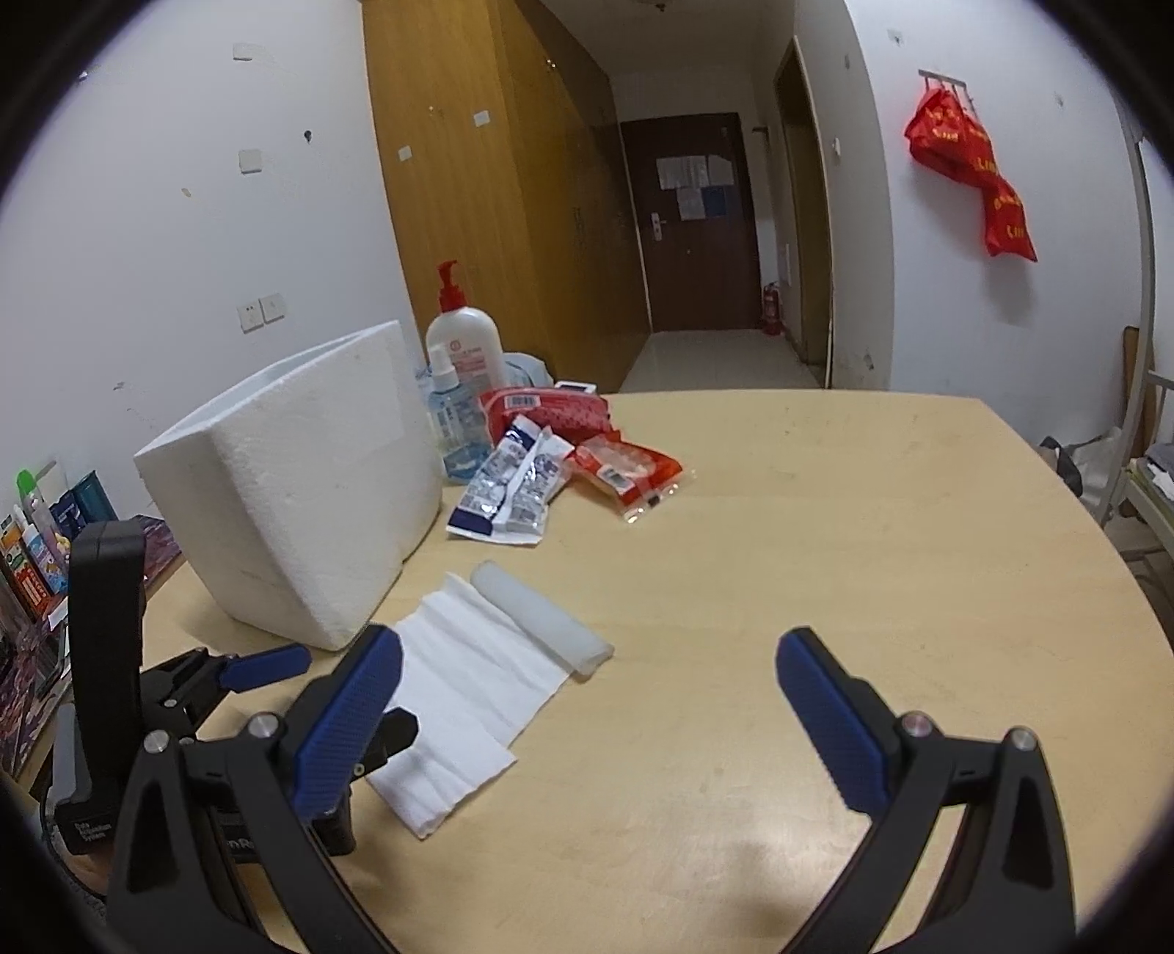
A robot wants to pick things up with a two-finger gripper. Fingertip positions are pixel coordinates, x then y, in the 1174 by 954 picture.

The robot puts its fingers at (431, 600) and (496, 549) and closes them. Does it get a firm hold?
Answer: No

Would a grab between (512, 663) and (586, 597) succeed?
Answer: Yes

